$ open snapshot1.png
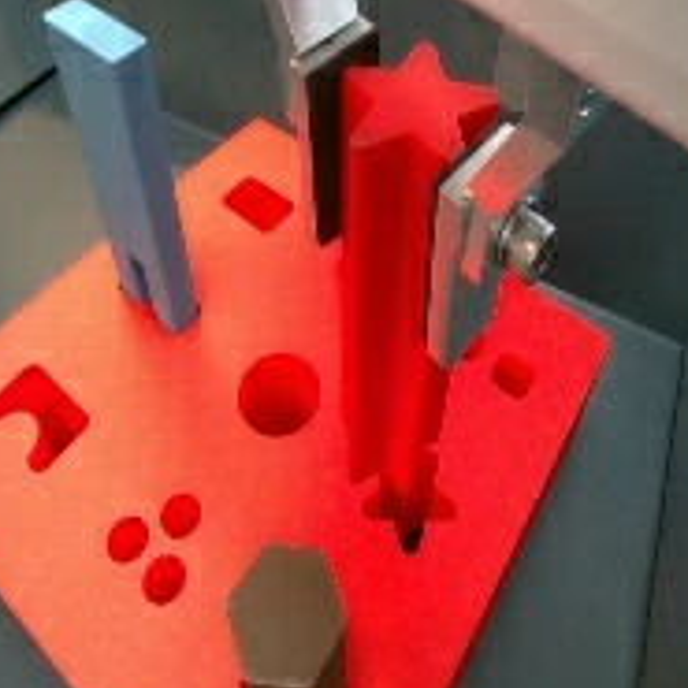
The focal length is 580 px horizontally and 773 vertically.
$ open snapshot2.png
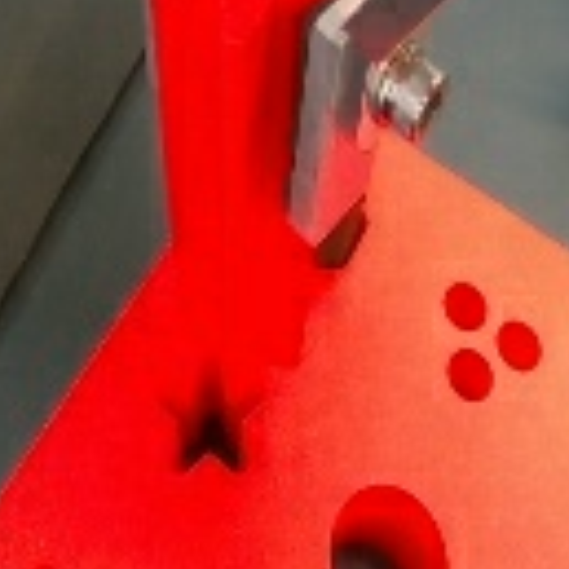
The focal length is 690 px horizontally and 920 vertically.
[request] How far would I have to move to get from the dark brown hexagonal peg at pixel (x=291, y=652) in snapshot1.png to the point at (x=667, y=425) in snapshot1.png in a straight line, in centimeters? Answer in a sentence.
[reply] The point at (x=667, y=425) in snapshot1.png lies at a distance from the dark brown hexagonal peg at pixel (x=291, y=652) in snapshot1.png of about 25.1 cm.
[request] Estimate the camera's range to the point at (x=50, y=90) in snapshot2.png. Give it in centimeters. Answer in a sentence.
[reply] The z-distance from the camera to the point at (x=50, y=90) in snapshot2.png is 31.0 cm.
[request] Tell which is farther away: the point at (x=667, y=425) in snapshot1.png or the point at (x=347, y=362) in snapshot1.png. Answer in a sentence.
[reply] Of the point at (x=667, y=425) in snapshot1.png and the point at (x=347, y=362) in snapshot1.png, the camera is farther from the point at (x=667, y=425) in snapshot1.png.
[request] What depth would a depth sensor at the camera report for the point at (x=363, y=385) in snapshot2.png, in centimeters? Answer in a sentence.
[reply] The depth at the point at (x=363, y=385) in snapshot2.png is 23.8 cm.
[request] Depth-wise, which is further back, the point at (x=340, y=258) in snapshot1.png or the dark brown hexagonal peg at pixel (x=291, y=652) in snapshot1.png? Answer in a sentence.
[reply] In terms of distance to the camera, between the point at (x=340, y=258) in snapshot1.png and the dark brown hexagonal peg at pixel (x=291, y=652) in snapshot1.png the larger belongs to the point at (x=340, y=258) in snapshot1.png.
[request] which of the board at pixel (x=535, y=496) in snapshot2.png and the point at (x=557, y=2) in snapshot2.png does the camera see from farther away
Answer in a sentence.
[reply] Measured from the camera, the farther of the board at pixel (x=535, y=496) in snapshot2.png and the point at (x=557, y=2) in snapshot2.png is the point at (x=557, y=2) in snapshot2.png.
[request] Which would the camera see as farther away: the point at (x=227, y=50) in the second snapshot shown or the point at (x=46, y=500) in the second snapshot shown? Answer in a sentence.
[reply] As for the point at (x=227, y=50) in the second snapshot shown and the point at (x=46, y=500) in the second snapshot shown, the farther away is the point at (x=46, y=500) in the second snapshot shown.
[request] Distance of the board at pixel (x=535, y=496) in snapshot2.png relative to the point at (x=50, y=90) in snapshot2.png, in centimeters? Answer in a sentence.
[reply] distance from the point at (x=50, y=90) in snapshot2.png to the board at pixel (x=535, y=496) in snapshot2.png is roughly 23.6 cm
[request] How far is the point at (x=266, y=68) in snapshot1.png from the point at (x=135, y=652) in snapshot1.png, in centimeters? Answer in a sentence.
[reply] Measured point to point, the point at (x=266, y=68) in snapshot1.png and the point at (x=135, y=652) in snapshot1.png are 30.0 cm apart.
